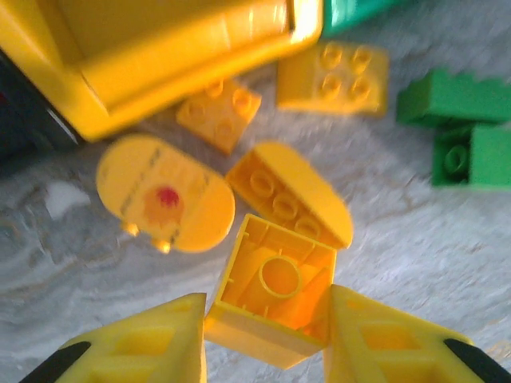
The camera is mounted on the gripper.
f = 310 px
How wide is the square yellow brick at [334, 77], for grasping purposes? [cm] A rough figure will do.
about 4 centimetres

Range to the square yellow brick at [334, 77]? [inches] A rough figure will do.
about 6 inches

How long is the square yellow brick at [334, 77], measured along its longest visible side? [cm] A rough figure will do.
about 6 centimetres

